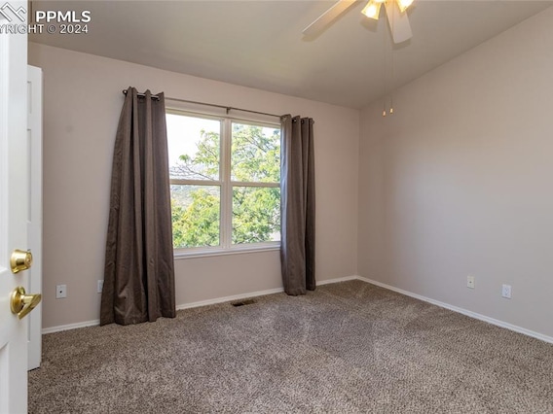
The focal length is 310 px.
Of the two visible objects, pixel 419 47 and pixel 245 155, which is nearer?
pixel 419 47

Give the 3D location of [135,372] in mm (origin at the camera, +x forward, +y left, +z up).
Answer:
(2069, 926, -1093)

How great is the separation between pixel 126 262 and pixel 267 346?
146cm

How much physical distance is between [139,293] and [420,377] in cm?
236

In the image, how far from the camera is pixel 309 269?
3.94 meters

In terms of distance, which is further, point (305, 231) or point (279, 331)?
point (305, 231)

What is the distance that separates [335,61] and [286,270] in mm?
2401

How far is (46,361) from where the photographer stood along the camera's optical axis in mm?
2190

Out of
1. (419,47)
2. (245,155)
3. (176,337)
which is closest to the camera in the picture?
(176,337)

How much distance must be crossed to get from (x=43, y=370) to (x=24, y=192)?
1.83 meters

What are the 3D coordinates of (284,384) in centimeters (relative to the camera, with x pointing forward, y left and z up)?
(195, -5, -111)

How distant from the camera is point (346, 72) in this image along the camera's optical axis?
3.49 meters

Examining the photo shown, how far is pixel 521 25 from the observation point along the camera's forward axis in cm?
276

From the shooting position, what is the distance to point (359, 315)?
3125mm

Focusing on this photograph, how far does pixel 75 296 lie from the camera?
2.77 meters

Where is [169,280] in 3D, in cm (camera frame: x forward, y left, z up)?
(301, 102, -71)

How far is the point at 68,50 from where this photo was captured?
270 centimetres

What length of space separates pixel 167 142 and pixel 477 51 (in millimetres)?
3217

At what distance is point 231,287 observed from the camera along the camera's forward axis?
3.58 m

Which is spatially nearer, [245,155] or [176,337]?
[176,337]

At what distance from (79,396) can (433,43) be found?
13.1ft

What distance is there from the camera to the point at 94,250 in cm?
285

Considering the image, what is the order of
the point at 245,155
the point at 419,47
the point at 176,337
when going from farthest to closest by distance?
the point at 245,155 → the point at 419,47 → the point at 176,337
